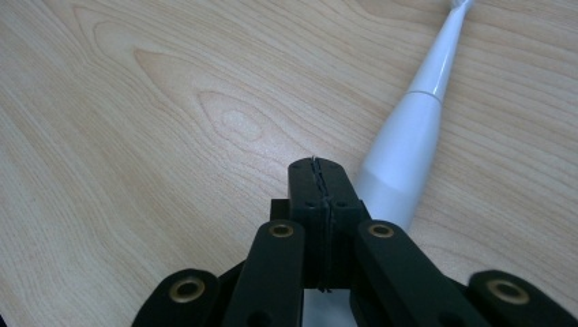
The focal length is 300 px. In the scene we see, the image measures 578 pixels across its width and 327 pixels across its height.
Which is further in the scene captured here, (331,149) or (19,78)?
(19,78)

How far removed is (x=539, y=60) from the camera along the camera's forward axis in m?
0.138

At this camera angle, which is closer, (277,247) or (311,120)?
(277,247)

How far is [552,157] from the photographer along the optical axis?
0.121 metres

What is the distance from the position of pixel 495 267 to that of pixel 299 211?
3.33 inches

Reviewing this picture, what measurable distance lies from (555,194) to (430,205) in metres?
0.048

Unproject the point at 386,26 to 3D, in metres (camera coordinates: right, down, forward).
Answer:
(0.052, -0.073, 0.158)

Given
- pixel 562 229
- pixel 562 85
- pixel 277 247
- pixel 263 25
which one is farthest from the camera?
pixel 263 25

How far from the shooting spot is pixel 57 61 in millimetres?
182

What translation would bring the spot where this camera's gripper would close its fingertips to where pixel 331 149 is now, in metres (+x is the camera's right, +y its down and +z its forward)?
(0.011, -0.013, 0.023)

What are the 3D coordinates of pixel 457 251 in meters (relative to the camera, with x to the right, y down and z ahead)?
(0.064, 0.034, 0.112)

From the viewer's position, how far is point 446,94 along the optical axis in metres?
0.138

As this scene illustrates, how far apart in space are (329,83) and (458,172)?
7.2cm

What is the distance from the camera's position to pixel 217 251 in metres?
0.125

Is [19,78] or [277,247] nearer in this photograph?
[277,247]

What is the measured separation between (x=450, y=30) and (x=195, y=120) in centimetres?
13.6

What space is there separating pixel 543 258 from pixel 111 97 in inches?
8.41

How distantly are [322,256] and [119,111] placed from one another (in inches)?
5.54

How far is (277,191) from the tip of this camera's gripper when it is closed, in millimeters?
24

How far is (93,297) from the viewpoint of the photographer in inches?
4.88

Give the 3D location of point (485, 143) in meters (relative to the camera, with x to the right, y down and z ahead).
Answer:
(0.085, -0.008, 0.127)

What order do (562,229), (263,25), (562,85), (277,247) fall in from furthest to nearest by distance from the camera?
1. (263,25)
2. (562,85)
3. (562,229)
4. (277,247)

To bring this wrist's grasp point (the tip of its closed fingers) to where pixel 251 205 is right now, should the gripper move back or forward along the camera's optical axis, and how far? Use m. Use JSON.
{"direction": "forward", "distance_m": 0.018}

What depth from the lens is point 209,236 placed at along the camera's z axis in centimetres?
12.7

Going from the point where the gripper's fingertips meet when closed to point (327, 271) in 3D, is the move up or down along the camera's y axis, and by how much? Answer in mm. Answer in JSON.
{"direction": "down", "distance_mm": 22}

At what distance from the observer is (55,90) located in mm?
173

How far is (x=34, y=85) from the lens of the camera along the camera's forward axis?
17.7 cm
